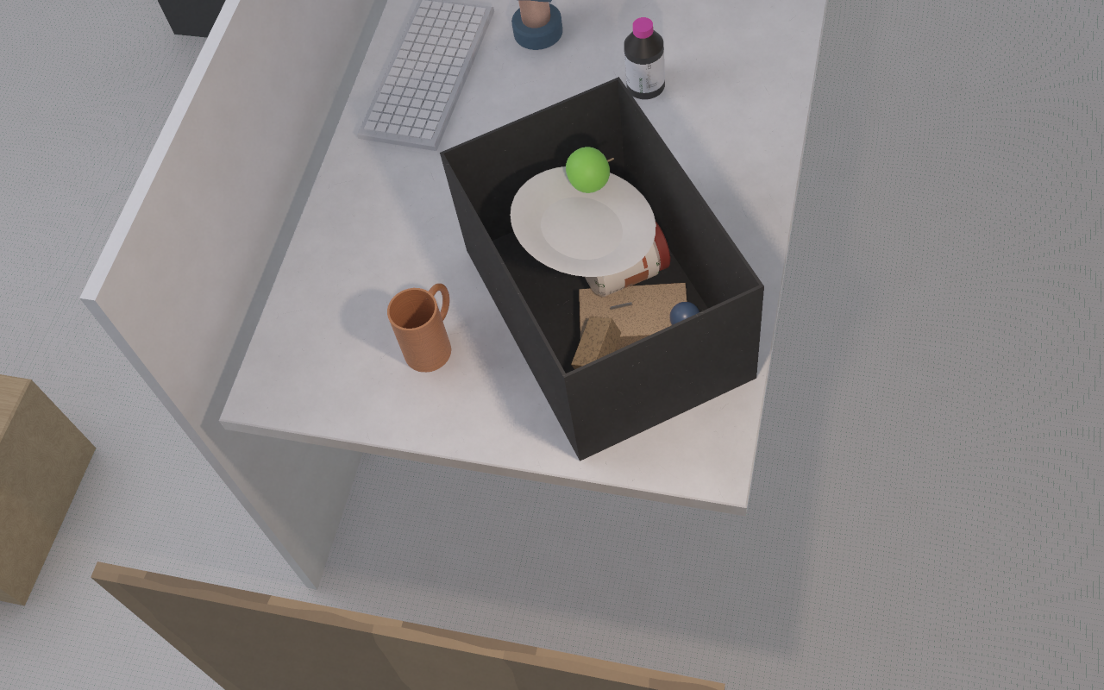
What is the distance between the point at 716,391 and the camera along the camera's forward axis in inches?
63.03

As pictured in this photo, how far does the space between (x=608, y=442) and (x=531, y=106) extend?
1.982 feet

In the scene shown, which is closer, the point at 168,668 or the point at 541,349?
the point at 541,349

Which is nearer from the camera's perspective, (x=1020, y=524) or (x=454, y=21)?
(x=454, y=21)

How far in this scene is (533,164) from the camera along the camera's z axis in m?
1.686

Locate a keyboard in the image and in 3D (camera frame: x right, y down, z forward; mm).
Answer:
(426, 74), at (-199, -428, 1944)

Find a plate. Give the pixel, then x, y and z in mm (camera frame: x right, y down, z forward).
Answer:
(582, 224), at (40, -157, 1599)

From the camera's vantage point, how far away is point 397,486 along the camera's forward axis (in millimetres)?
2340

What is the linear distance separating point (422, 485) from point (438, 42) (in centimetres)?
83.7

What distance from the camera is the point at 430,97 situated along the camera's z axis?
1918mm

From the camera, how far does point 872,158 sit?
2626mm

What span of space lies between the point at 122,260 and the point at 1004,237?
1764 millimetres

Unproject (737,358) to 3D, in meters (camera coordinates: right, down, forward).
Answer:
(0.235, 0.017, 1.554)

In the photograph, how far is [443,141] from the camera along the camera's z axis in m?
1.890

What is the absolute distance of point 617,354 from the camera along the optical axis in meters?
1.412

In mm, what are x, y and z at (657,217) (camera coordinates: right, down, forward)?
(149, -179, 1729)

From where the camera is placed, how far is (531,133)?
1634mm

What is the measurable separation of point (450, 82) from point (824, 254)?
37.47 inches
